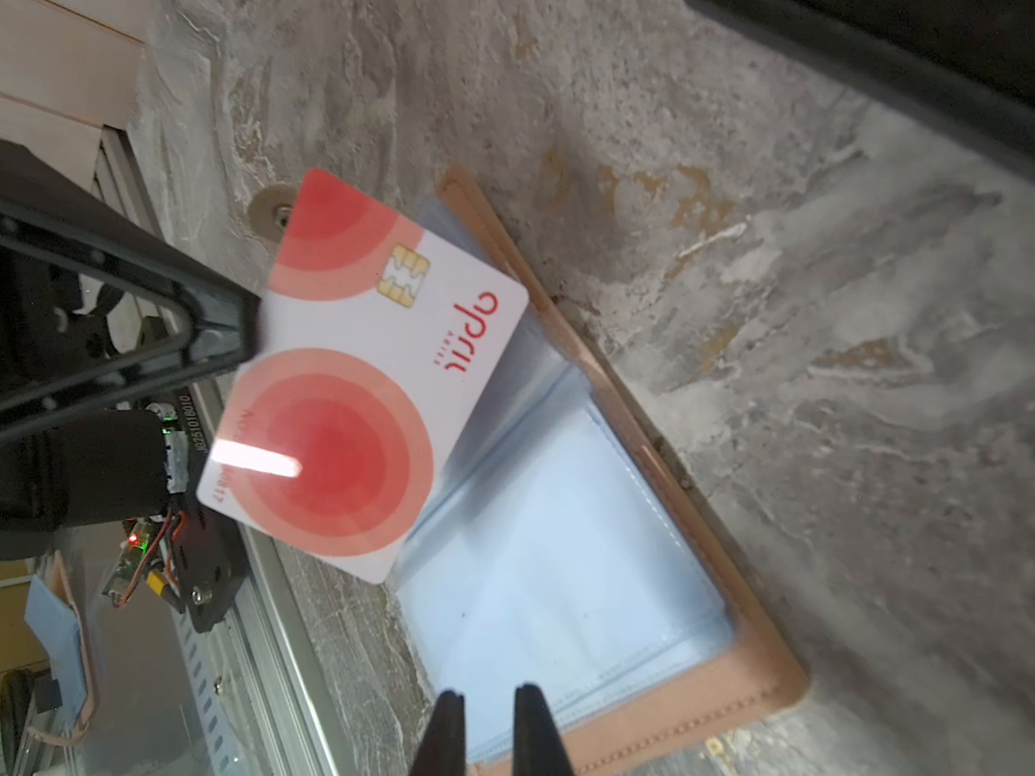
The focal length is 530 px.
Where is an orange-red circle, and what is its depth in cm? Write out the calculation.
Position in the image: (315, 406)
Edges: (228, 413), (428, 492)
Apparent span = sqrt((428 - 228)**2 + (492 - 413)**2) = 215 px
True span ~ 4.8 cm
Distance = focal length * true span / apparent span = 530 * 4.8 / 215 = 11.8 cm
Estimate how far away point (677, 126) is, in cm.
12.4
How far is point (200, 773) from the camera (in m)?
0.338
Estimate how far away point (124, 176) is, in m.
0.411
